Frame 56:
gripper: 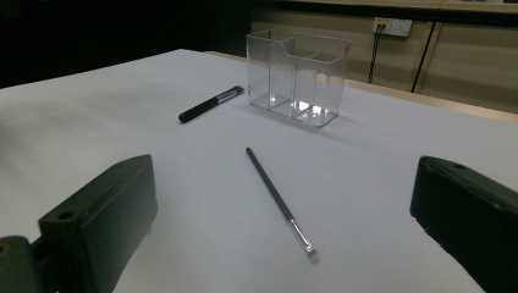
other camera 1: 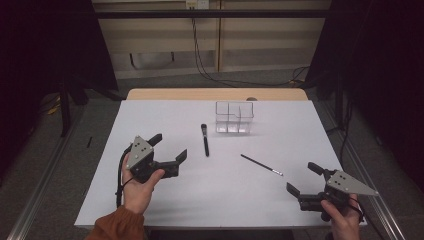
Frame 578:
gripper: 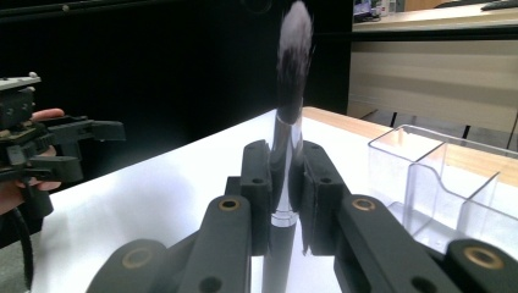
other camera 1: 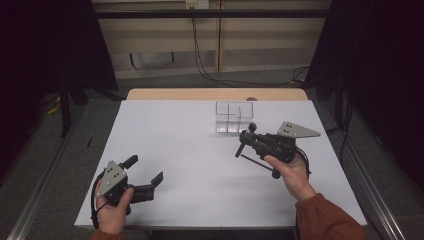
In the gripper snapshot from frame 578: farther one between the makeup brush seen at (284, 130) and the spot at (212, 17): The spot at (212, 17)
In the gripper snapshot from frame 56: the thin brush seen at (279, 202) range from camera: 22.7 centimeters
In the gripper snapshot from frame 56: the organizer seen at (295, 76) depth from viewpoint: 32.8 centimeters
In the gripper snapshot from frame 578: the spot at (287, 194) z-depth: 8.5 centimeters
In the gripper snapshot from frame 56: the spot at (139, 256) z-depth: 18.7 centimeters
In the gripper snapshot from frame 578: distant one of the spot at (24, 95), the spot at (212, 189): The spot at (212, 189)
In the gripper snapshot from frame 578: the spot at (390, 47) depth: 140.6 centimeters
